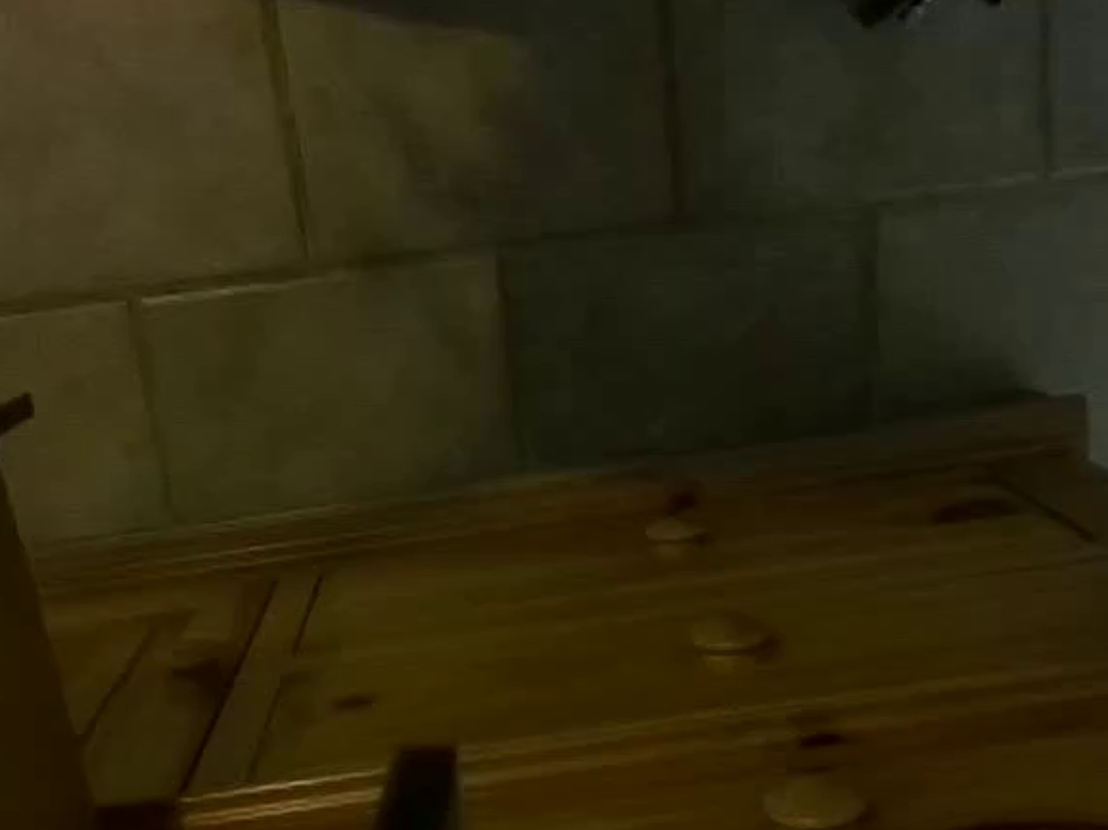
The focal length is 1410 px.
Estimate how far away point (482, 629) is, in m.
0.895
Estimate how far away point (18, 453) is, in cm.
119.1
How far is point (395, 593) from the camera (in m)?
0.999
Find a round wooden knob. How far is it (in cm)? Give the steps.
Position in the image: (813, 806)
Endpoints: (763, 803), (867, 803)
Apparent size = 867 − 763 = 104 px
Physical size ≈ 4.5 cm
Distance from the camera = focal length × physical size ÷ apparent size = 1410 × 4.5 ÷ 104 = 61.0 cm
